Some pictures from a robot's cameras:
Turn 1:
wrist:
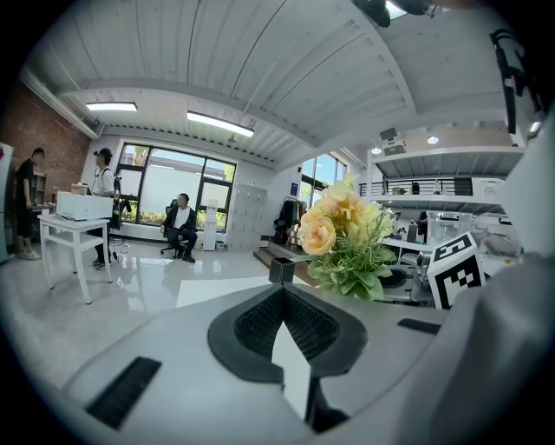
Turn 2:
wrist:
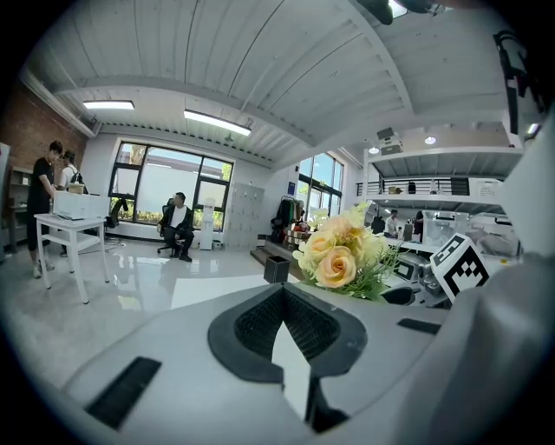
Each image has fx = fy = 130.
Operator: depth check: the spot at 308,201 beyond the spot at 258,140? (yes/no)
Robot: yes
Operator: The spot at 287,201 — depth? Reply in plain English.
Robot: It's 4.09 m away.
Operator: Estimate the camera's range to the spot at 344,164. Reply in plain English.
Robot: Looks like 6.50 m.
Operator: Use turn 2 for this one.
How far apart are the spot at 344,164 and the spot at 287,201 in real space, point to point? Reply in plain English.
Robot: The distance is about 4.84 m.
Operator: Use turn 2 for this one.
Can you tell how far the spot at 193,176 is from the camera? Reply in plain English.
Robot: Roughly 3.20 m.
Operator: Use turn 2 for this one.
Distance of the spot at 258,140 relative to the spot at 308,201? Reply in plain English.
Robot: Around 3.26 m.
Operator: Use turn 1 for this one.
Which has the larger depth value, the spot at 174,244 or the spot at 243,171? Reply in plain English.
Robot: I think the spot at 243,171.
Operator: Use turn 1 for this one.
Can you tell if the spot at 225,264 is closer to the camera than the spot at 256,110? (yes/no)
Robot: no
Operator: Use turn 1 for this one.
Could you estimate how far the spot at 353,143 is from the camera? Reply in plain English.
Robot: Depth: 2.07 m.
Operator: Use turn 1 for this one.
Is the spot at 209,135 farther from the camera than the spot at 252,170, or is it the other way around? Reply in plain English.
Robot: The spot at 252,170 is the farther one.
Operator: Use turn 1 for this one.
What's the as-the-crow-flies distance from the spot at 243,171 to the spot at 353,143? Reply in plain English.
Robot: ~2.93 m
